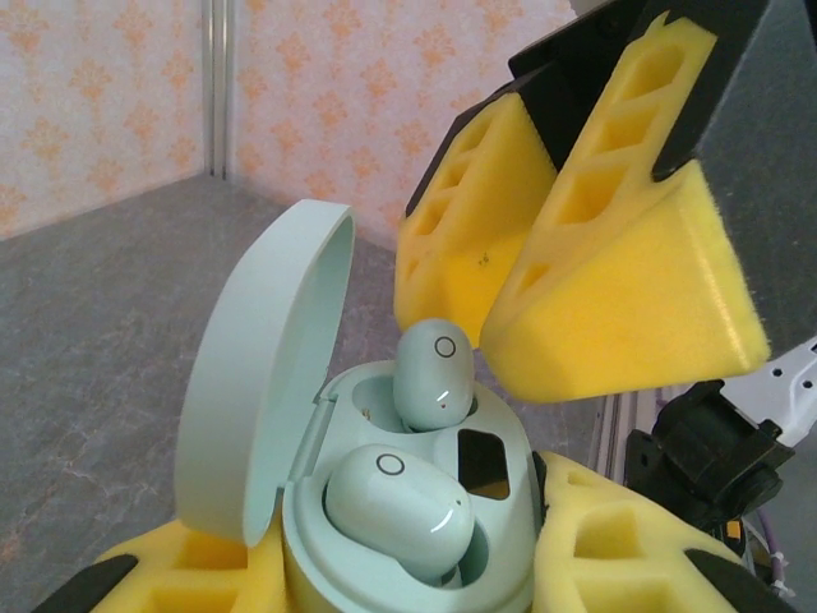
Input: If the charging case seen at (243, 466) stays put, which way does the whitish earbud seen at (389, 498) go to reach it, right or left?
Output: left
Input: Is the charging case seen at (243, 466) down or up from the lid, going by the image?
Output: down
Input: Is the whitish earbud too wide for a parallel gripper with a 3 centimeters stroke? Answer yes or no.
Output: No
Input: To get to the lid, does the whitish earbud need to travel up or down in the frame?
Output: up
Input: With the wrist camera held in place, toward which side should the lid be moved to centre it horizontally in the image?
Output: right
